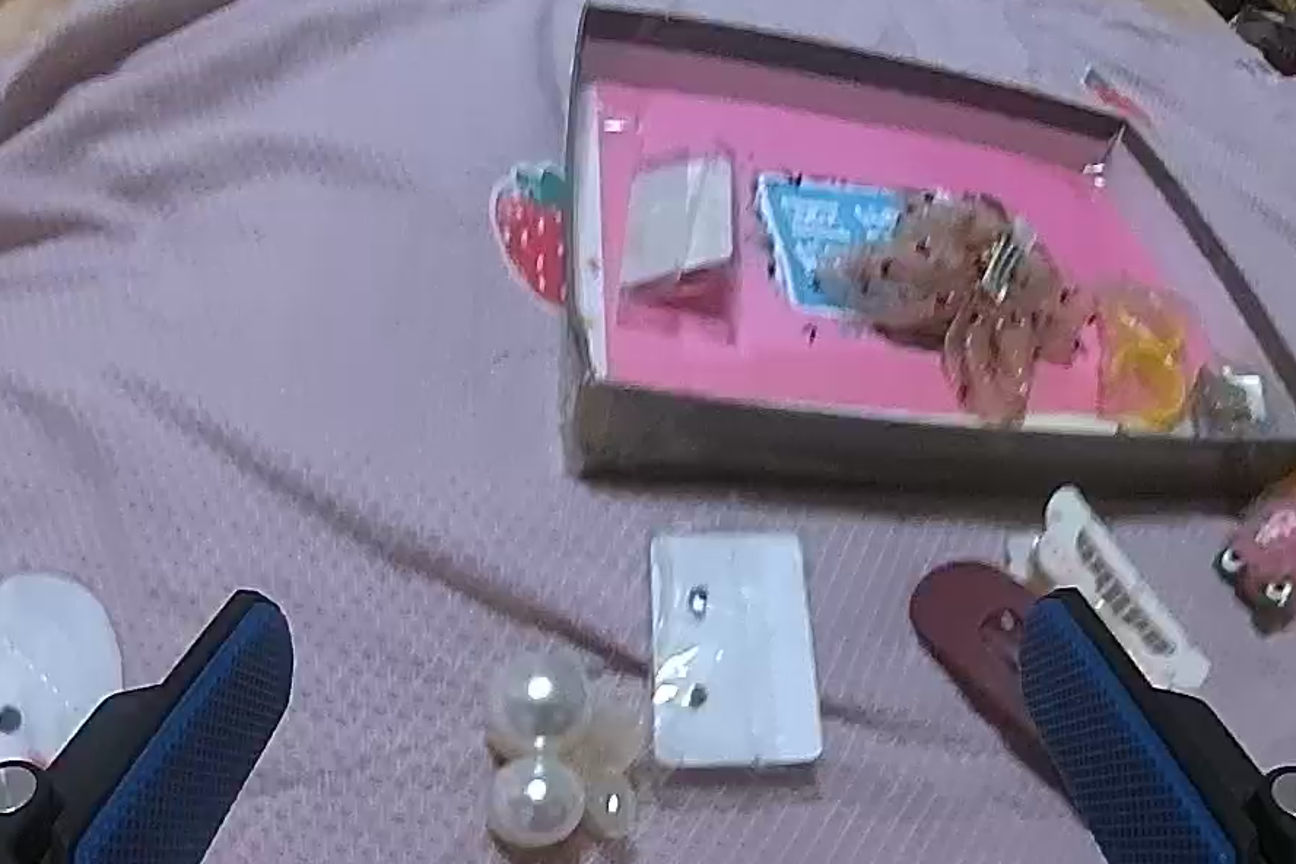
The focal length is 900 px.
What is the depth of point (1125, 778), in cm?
7.7
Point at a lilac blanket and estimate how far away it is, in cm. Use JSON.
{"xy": [302, 305], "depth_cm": 27.5}
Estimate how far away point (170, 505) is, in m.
0.21
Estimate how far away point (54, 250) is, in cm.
27.1
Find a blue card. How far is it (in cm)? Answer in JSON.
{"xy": [820, 232], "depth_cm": 35.5}
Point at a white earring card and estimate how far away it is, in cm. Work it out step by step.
Position in the image: (740, 656)
Edges: (651, 653), (815, 653)
Apparent size = 815 - 651 = 164 px
Physical size ≈ 4.1 cm
Distance from the camera = focal length * physical size / apparent size = 900 * 4.1 / 164 = 22.5 cm
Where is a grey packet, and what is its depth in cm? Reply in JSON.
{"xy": [682, 225], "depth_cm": 31.3}
